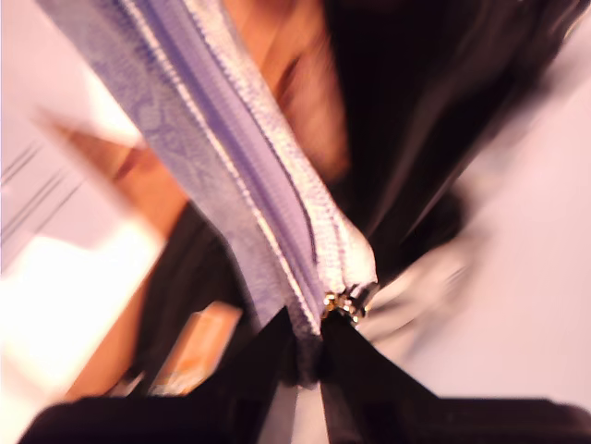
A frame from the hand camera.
Range to the spot at (422, 272), in millimetres? Leave out the unit.
501
Depth to the spot at (31, 238), please. (in millimetres) Leave out the unit.
303
How far into the scene is the spot at (155, 291), counting from the camera, in millimetres? Leave out the unit.
387
Could you estimate how far the spot at (488, 191) is from the camera, in millimetres? Leave out the unit.
660
At what distance from the camera does the spot at (547, 389) appear, in millimetres? Leave out the unit.
533
Given the spot at (319, 313) and the spot at (77, 357), return the one farther from the camera.
spot at (77, 357)
What's the length of the vector from the spot at (77, 357) to the spot at (155, 291), in millimetres? Leave out the unit.
81
